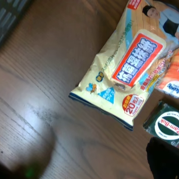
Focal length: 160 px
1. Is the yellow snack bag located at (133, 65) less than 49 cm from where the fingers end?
yes
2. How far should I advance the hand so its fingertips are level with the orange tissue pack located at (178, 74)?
Roughly 18.1 cm ahead of the tips.
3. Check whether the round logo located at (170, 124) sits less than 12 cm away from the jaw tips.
no
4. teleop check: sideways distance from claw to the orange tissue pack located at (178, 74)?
Around 18.6 cm right.
